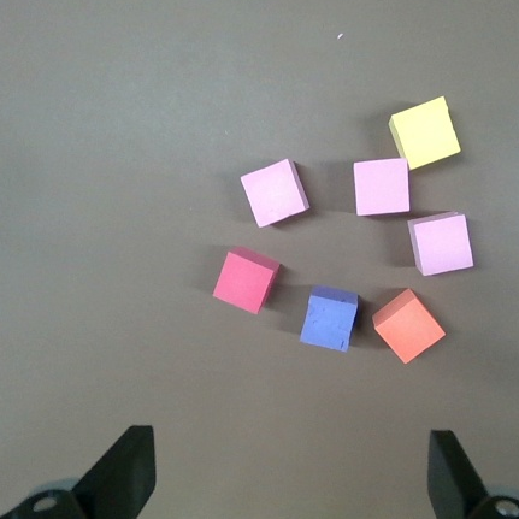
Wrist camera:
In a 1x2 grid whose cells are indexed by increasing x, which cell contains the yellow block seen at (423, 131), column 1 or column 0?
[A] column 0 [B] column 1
B
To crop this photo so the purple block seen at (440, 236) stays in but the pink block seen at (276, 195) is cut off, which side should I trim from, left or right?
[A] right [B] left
B
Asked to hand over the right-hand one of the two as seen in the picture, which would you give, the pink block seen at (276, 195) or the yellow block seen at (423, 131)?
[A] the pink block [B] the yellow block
B
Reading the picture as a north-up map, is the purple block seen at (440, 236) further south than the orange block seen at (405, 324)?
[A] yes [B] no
B
